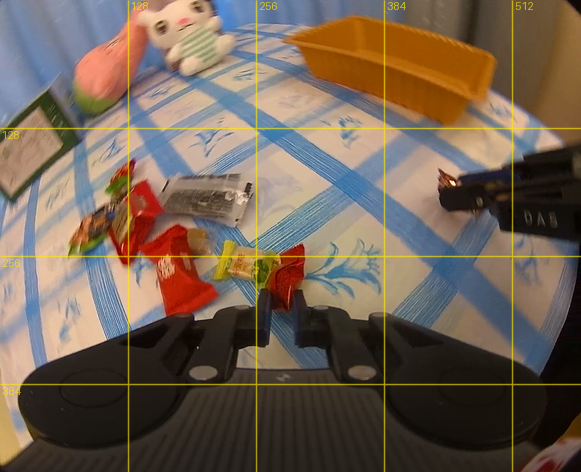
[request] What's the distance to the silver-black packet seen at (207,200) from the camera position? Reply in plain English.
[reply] Somewhere near 21.9 cm.
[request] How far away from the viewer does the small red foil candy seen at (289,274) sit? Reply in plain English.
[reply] I'd say 16.2 cm.
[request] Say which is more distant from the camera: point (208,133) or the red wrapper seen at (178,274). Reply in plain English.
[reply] My answer is point (208,133).
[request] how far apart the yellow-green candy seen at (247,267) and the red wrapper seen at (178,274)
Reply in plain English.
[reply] Around 4.9 cm.
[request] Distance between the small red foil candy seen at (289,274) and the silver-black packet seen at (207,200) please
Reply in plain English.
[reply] About 10.2 cm, straight-line.
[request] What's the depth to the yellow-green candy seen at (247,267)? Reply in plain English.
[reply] The yellow-green candy seen at (247,267) sits about 19.0 cm away.
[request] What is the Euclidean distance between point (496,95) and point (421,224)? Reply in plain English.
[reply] Looks like 33.9 cm.
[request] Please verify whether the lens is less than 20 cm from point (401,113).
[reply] No.
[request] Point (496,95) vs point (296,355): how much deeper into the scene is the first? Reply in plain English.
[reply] Roughly 14.1 cm farther from the camera.
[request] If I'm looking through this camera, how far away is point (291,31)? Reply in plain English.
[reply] Depth: 50.6 cm.
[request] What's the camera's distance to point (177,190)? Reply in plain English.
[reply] Maybe 23.1 cm.
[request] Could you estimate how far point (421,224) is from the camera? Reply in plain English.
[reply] It's roughly 20.2 cm from the lens.
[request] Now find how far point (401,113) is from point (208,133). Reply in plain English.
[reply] They're about 23.6 cm apart.
